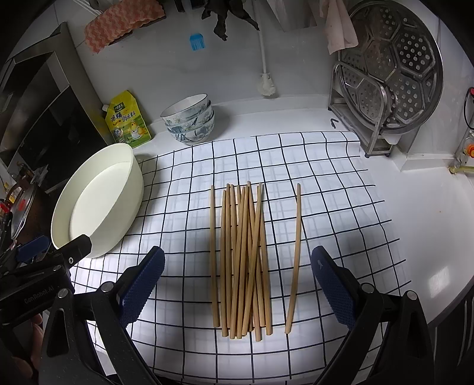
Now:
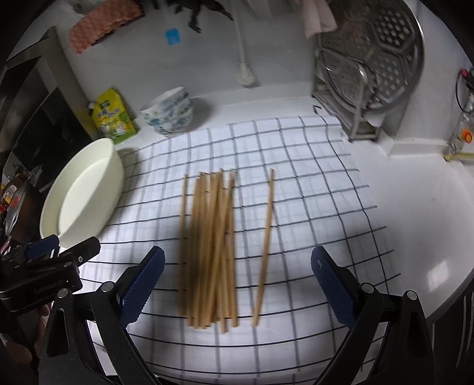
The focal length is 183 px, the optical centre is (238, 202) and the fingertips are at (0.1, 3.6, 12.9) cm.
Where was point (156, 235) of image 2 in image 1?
[183, 247]
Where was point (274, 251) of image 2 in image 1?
[305, 263]
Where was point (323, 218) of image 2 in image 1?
[346, 232]
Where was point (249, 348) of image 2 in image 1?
[282, 353]
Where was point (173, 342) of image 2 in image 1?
[207, 352]
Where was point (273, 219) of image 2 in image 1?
[302, 232]
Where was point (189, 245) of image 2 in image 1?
[221, 258]
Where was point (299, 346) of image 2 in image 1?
[326, 349]
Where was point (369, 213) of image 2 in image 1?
[385, 226]
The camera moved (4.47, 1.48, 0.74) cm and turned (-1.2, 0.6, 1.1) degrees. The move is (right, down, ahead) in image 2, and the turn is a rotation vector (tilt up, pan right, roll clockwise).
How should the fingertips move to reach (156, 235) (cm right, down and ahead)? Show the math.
Match in image 1: (183, 247)
Lens distortion: too large to triangulate
Depth ≈ 27.0 cm
Right of the camera ≈ -13.2 cm
Down from the camera ≈ 5.4 cm
Offset = (right, down, depth) - fingertips = (-13.2, 5.4, 27.0) - (0.1, 3.6, 12.9) = (-13.3, 1.8, 14.1) cm
Between the fingers? no
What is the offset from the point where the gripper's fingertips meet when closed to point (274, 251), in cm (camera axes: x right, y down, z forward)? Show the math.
Match in image 1: (305, 263)
Lens distortion: too large to triangulate
Depth ≈ 23.0 cm
Right of the camera ≈ 4.8 cm
Down from the camera ≈ 6.5 cm
Offset = (right, down, depth) - fingertips = (4.8, 6.5, 23.0) - (0.1, 3.6, 12.9) = (4.7, 2.9, 10.1) cm
Between the fingers? no
